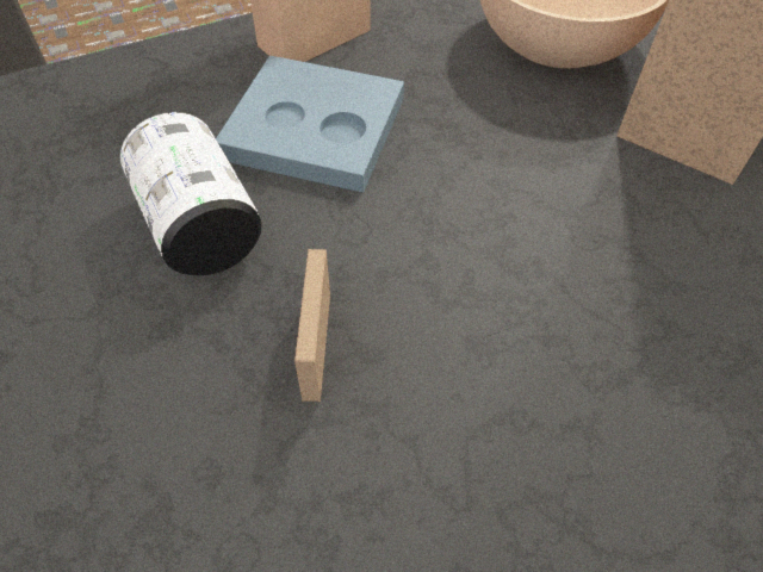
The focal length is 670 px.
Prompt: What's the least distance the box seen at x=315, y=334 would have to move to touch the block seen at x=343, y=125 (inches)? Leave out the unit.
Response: 4

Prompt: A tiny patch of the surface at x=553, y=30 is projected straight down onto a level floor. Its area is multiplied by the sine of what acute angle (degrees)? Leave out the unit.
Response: 4

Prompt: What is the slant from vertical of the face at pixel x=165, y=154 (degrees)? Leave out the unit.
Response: 79

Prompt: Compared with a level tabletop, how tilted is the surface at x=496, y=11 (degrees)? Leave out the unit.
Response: 81

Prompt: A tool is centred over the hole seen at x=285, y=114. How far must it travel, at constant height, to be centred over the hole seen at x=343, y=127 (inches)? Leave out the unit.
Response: 2

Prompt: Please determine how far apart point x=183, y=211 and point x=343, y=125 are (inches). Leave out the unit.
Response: 8

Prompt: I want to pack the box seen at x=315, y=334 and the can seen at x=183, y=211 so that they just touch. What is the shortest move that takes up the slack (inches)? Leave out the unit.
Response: 2

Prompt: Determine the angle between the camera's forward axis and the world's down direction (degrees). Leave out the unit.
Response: 36

